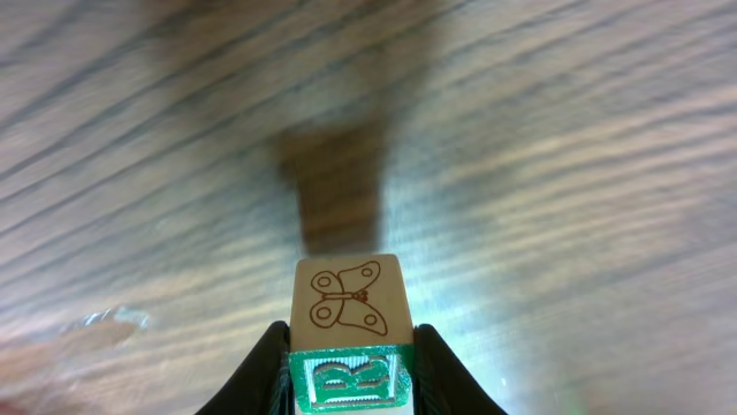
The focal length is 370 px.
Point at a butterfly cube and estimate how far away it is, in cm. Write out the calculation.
Location: (351, 321)
Edge pixels: (291, 337), (412, 330)
Size in pixels = sqrt((412 - 291)**2 + (337 - 330)**2) = 121 px
Physical size ~ 2.8 cm
Depth = focal length * physical size / size in pixels = 370 * 2.8 / 121 = 8.6 cm
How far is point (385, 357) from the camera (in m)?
0.09
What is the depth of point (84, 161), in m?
0.10
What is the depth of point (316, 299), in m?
0.09
